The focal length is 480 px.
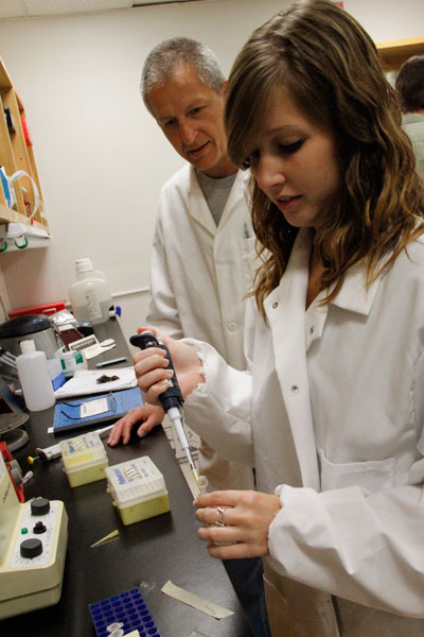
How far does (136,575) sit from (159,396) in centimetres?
33

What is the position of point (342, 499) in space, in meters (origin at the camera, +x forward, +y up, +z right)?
(0.76, -0.29, 0.21)

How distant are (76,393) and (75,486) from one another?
67 cm

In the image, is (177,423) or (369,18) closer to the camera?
(177,423)

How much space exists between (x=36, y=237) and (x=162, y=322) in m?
1.22

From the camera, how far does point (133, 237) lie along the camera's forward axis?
368 centimetres

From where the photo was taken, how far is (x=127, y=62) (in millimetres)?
3447

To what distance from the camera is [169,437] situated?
143 cm

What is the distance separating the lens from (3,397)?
1694mm

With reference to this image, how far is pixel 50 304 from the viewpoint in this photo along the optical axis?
3.54 meters

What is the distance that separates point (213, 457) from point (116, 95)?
9.36ft

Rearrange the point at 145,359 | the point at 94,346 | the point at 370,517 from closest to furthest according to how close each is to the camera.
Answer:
the point at 370,517
the point at 145,359
the point at 94,346

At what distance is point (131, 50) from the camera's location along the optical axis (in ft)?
11.3

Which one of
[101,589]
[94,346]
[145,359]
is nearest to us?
[101,589]

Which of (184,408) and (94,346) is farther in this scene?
(94,346)

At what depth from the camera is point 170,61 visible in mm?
1527

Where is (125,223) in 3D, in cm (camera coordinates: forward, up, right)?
(364, 72, -65)

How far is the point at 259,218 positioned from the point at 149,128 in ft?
9.12

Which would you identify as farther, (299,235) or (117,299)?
(117,299)

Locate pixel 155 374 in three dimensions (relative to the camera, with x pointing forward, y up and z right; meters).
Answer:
(1.00, -0.12, -0.12)

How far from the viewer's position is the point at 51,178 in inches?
137

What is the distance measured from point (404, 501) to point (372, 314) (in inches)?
11.8

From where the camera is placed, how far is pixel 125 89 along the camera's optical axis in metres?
3.47
